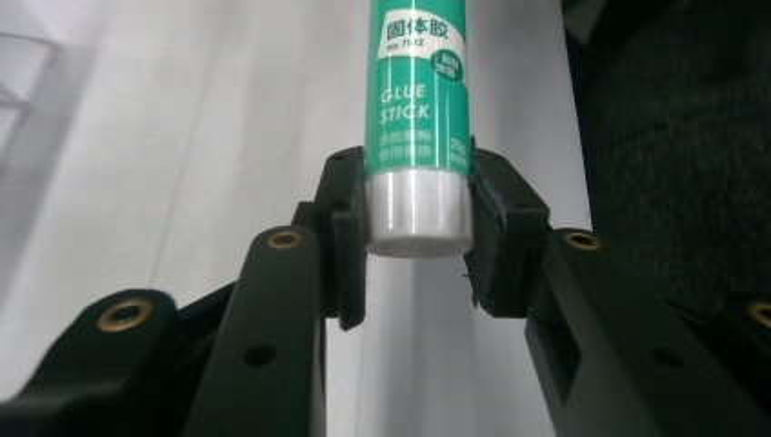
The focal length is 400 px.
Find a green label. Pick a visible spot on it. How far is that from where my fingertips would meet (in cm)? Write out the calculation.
Where the fingertips would meet: at (421, 241), depth ≈ 11.2 cm
Green label: at (419, 139), depth ≈ 10.1 cm
Forward = object depth − fingertip depth = 10.1 − 11.2 = -1.1 cm
Right of the fingertips ≈ -0.2 cm
Down from the fingertips ≈ -2.7 cm
Straight-line distance = √(forward² + right² + down²) = √((-1.1)² + (-0.2)² + (-2.7)²) = 2.9 cm
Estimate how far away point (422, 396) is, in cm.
15.9
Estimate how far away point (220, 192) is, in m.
0.182
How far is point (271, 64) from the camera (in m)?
0.210
